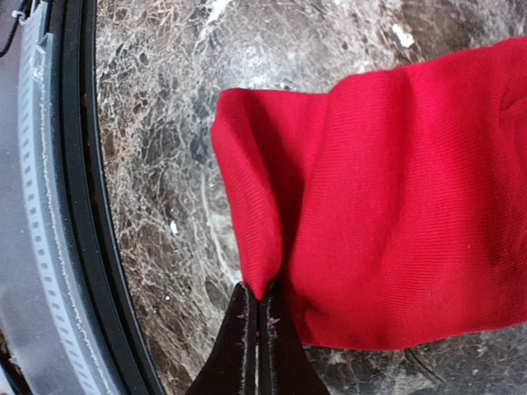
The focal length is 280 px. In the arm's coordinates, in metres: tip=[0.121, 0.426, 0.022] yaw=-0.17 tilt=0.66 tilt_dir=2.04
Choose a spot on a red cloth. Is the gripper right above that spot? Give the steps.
Red cloth: pixel (377, 189)
Where the gripper would land: (275, 283)
Gap right in the image ≈ 0.032 m
Gap up in the image ≈ 0.034 m
Image right, in the arm's axes = (cos(yaw), sin(yaw)) = (cos(-0.17), sin(-0.17)) = (0.986, -0.169)
Image up, in the arm's axes = (-sin(yaw), cos(yaw)) = (0.169, 0.986)
Move = gap right × image right + gap up × image up = 0.032 × (0.986, -0.169) + 0.034 × (0.169, 0.986) = (0.037, 0.028) m
New position = tip + move = (0.121, 0.426) + (0.037, 0.028) = (0.158, 0.454) m
Distance to move = √(0.037² + 0.028²) = 0.046 m
Lined up (within 0.02 m)? 0.046 ≥ 0.02, so no
